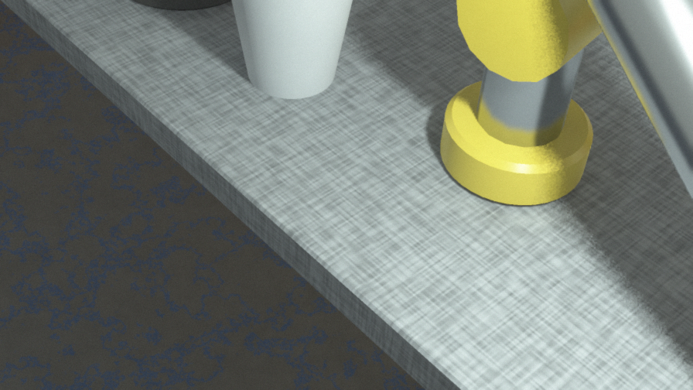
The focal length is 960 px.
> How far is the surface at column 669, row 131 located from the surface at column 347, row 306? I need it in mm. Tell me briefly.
217 mm
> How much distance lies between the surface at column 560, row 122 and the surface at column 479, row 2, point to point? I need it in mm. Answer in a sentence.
It comes to 104 mm.
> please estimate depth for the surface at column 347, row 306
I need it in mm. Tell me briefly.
Somewhere near 566 mm.
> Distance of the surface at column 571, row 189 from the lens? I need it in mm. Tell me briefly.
Maybe 615 mm.
